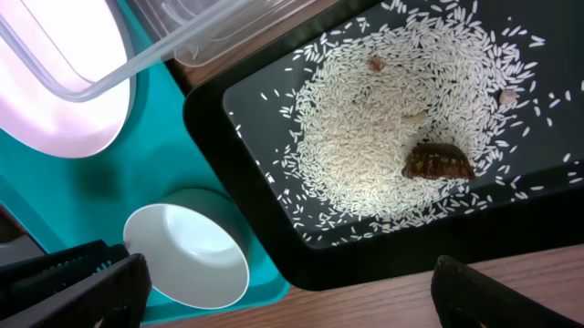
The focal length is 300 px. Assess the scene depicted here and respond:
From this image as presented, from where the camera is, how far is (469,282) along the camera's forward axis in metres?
0.076

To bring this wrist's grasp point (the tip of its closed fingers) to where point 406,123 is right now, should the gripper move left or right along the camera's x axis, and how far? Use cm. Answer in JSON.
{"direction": "right", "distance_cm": 8.1}

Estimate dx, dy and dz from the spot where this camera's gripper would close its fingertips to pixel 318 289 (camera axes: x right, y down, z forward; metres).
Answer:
(0.024, 0.070, 0.150)

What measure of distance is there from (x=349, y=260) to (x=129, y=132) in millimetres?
232

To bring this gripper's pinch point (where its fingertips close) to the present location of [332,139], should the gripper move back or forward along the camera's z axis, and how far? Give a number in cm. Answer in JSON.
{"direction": "forward", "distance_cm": 12.6}

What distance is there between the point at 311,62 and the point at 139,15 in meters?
0.133

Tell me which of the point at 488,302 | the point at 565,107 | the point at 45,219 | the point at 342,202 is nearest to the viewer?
the point at 488,302

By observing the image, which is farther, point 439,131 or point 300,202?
point 300,202

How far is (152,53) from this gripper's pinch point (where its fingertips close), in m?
0.102

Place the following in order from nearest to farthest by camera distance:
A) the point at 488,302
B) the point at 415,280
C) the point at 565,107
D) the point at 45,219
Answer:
1. the point at 488,302
2. the point at 565,107
3. the point at 415,280
4. the point at 45,219

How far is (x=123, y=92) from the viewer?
24.4 centimetres

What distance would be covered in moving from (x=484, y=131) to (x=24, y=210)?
484 mm

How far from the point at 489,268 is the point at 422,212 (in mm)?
80

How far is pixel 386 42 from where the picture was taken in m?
0.187

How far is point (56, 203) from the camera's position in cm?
34.3

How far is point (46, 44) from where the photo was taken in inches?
9.67

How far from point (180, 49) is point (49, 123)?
17.2 centimetres

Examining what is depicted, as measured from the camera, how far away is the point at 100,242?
0.279 meters

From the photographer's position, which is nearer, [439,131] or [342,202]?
[439,131]

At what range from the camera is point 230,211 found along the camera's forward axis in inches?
10.10

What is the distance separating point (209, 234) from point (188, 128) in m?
0.136

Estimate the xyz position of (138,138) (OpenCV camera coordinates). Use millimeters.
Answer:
(-139, -23, 271)

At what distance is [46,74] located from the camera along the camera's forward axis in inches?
10.22

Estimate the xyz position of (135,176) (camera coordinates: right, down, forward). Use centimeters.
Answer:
(-15.3, 1.3, 29.2)

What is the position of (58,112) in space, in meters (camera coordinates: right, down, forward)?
(-0.215, -0.047, 0.273)

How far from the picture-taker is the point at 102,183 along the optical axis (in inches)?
12.16
